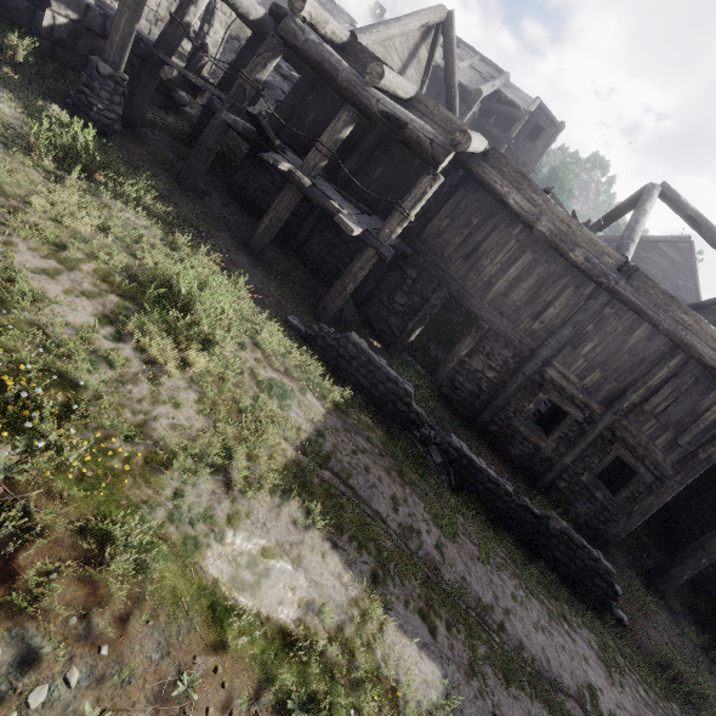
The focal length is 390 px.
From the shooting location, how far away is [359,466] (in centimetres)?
617

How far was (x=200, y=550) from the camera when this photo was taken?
3708mm

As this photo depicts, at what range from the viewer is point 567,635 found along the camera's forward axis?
21.3 feet

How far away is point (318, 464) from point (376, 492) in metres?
1.15

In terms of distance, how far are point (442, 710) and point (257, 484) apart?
309cm

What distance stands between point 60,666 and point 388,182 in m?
10.7

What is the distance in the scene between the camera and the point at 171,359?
16.8 ft

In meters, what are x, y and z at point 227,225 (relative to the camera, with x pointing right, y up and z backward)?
(-3.22, 3.28, -9.70)

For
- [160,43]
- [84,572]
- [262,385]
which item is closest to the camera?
[84,572]

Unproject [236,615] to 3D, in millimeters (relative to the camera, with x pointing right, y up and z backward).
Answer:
(-1093, -2325, -3513)

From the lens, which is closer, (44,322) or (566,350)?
(44,322)

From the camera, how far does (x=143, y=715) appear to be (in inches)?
107

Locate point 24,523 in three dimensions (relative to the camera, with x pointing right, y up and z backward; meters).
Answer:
(-2.57, -1.28, -3.06)

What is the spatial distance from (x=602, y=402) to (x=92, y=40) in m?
16.2

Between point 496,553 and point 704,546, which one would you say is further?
point 704,546

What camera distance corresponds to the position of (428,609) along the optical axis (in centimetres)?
496

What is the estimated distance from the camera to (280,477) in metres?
4.80

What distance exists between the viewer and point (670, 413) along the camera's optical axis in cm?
980

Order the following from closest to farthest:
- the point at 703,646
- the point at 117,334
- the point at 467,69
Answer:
the point at 117,334, the point at 703,646, the point at 467,69

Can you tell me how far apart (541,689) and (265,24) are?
50.1ft

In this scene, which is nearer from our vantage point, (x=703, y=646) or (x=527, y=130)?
(x=703, y=646)

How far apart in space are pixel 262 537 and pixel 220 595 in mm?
706

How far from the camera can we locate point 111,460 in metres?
3.76
